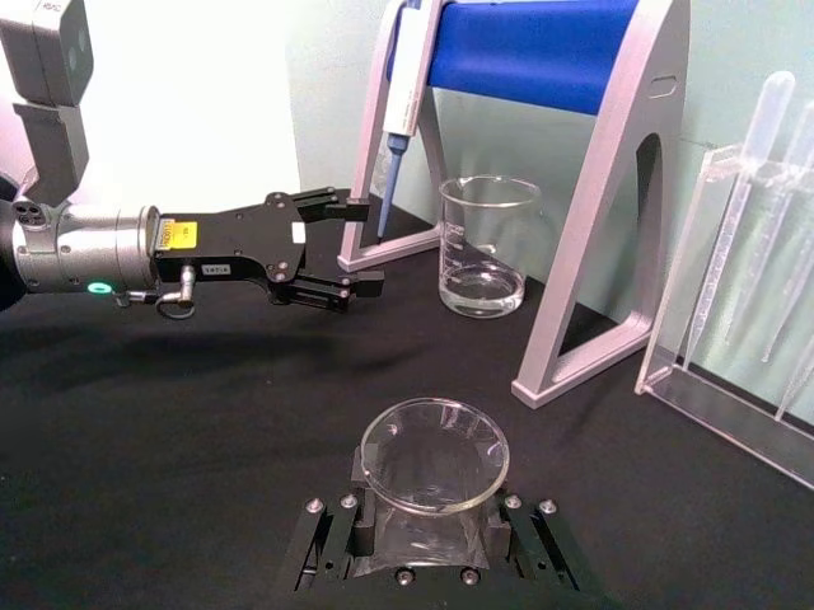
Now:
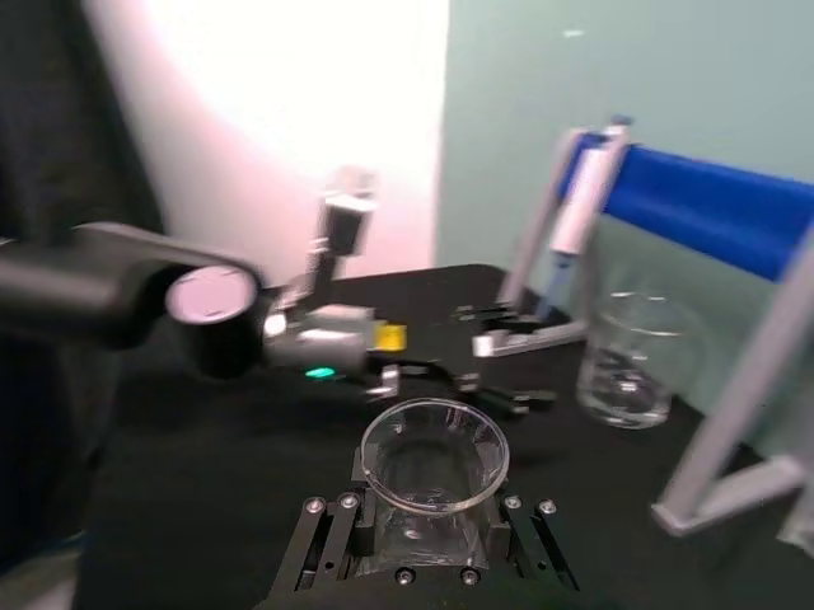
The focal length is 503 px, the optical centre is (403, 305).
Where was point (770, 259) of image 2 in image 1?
[590, 92]
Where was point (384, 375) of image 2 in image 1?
[182, 282]
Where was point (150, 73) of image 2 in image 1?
out of view
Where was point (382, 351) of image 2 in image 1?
[170, 250]
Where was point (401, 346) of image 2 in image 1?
[194, 242]
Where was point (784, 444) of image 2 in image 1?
[632, 302]
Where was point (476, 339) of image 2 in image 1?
[291, 229]
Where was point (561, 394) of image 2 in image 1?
[420, 295]
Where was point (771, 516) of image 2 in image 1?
[625, 371]
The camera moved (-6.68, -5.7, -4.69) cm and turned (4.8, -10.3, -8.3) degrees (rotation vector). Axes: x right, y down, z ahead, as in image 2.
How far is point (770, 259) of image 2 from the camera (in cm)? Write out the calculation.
In image 1: (590, 92)
Lens distortion: small
Corrected for the turn = (590, 92) rotated by (-4.8, 10.3, 8.3) degrees = (722, 160)
Shift in y = 160 - 259 = -99 px
Pixels from centre = 160 - 305 = -145 px
Depth = (focal length * move down - pixels from centre * move ahead) / shift = (503 * (-5.7) - (-145) * (-4.69)) / (-99) = (-2867.1 - 680.05) / (-99) = -3547.15 / (-99) = 35.8 cm
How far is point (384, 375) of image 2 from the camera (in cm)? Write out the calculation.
In image 1: (182, 282)
Lens distortion: small
Corrected for the turn = (182, 282) rotated by (-4.8, 10.3, 8.3) degrees = (285, 301)
Shift in x = 285 - 384 = -99 px
Pixels from centre = 285 - 403 = -118 px
Depth = (focal length * move right - pixels from centre * move ahead) / shift = (503 * (-6.68) - (-118) * (-4.69)) / (-99) = (-3360.04 - 553.42) / (-99) = -3913.46 / (-99) = 39.5 cm
